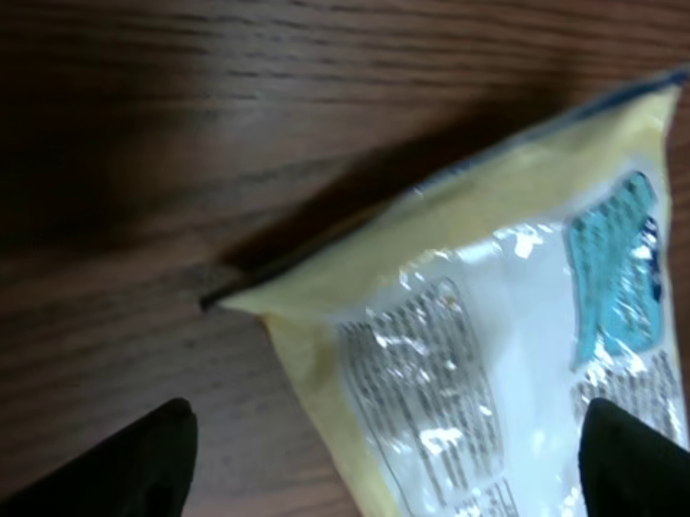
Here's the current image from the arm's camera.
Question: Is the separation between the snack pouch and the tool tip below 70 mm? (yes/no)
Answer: Yes.

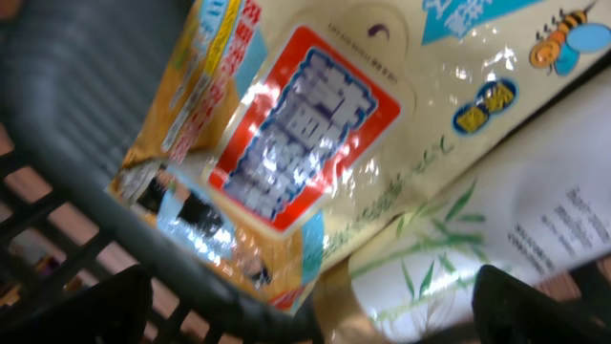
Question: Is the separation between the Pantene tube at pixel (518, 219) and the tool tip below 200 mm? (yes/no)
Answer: Yes.

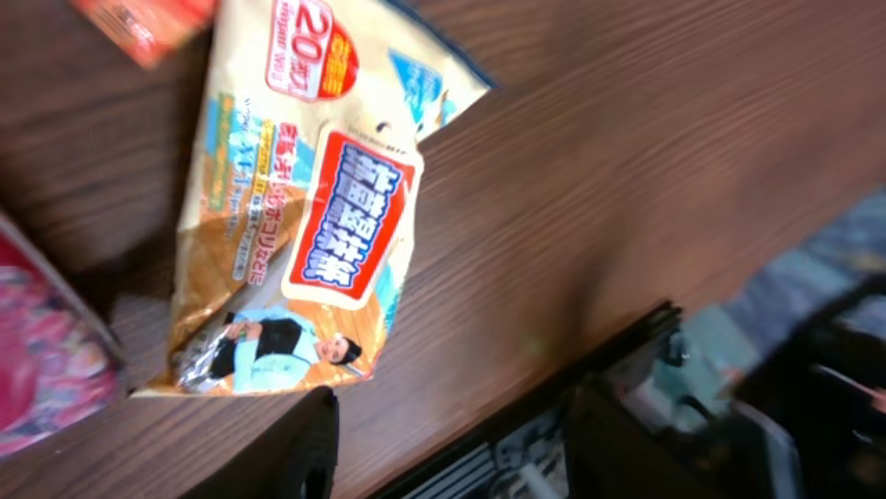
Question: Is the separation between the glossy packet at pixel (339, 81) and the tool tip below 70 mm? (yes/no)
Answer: No.

